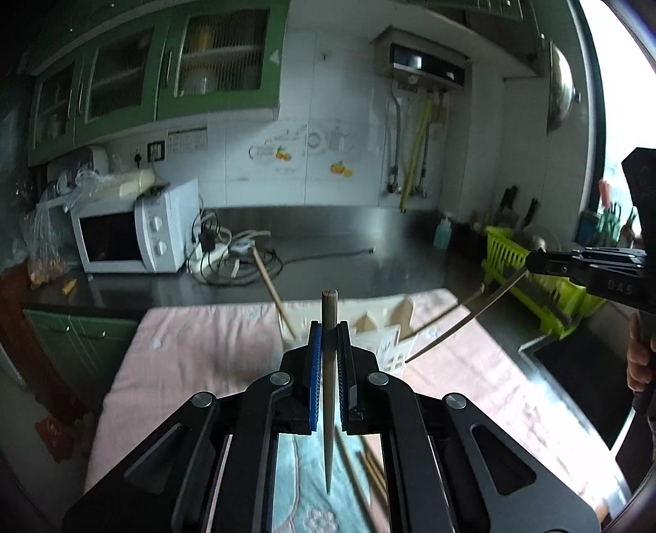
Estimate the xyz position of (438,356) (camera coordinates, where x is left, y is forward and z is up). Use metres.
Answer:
(-0.213, 0.444, -0.181)

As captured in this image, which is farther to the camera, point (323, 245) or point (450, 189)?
point (450, 189)

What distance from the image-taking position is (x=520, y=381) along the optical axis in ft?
1.19

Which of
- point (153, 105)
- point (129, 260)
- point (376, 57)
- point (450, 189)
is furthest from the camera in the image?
point (450, 189)

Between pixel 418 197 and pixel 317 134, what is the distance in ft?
1.78

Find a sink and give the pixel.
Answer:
(574,377)

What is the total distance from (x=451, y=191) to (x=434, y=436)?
3.865ft

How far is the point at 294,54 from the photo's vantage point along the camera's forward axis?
2.412 feet

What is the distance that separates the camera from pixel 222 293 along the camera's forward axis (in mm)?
618

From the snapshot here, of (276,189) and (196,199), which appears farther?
(276,189)

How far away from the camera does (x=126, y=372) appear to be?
31.8 cm

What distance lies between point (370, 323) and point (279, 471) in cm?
25.0

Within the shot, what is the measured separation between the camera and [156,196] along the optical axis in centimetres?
55.4

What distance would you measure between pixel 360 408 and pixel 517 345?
2.081 ft

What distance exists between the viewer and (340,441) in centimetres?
28.6

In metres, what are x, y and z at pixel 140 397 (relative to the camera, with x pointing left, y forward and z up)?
(0.313, 0.283, -0.218)

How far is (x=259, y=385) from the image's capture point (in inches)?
2.97

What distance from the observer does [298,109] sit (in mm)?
853

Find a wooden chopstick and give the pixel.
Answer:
[329, 390]
